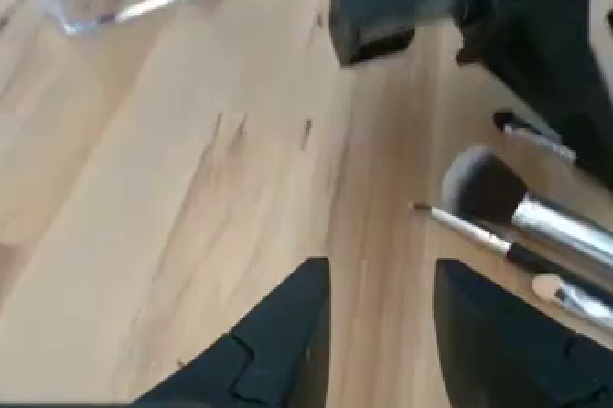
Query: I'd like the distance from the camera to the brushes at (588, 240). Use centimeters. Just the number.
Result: 19.5
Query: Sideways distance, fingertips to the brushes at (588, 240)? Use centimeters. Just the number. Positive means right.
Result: 7.4
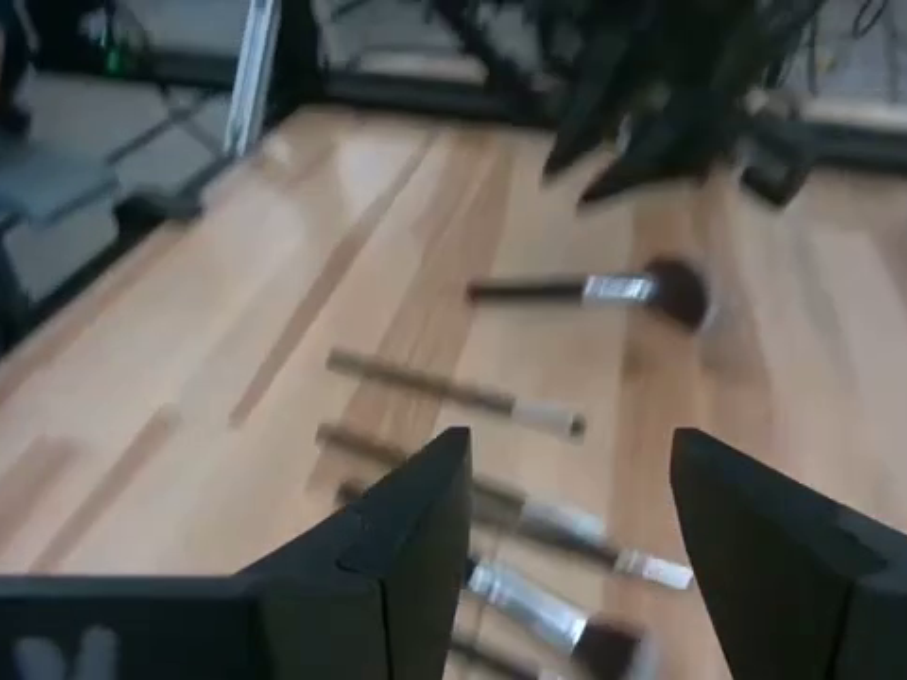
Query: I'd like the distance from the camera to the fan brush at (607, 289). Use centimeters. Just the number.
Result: 38.4
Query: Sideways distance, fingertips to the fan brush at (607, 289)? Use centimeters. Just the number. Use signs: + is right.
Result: 4.6
